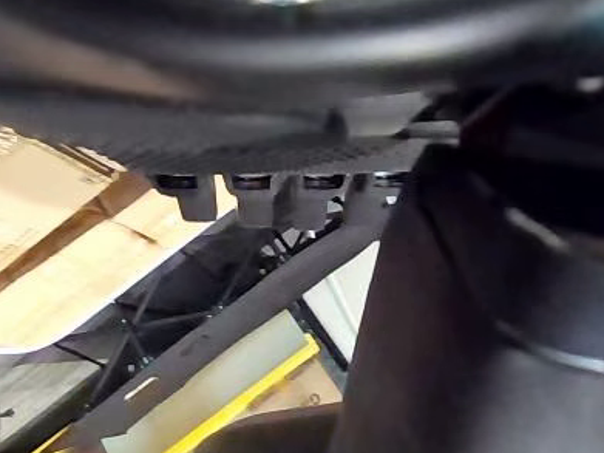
Give the 3D distance separating pixel 454,3 and pixel 363,446. (Unit: m) A rough figure will do.
Answer: 0.06 meters
Is pixel 454,3 nearer to the point the photo was taken from than pixel 243,436? Reply YES or NO.
Answer: YES
How far would I have to move to get from pixel 603,246 to pixel 569,0 in a straight line (m)? A rough figure will do.
Answer: 0.02 meters
distance camera pixel 603,246
(Unit: m) A rough figure will do.
Answer: 0.04 meters
How far off is pixel 550,410 from whoever took this picture (m)? A rough figure will do.
Answer: 0.05 meters
depth of pixel 569,0
(Unit: m) A rough figure will do.
Answer: 0.05 meters
I'd like the distance from the camera to pixel 363,446. (Unit: m) A rough figure will do.
Answer: 0.07 meters
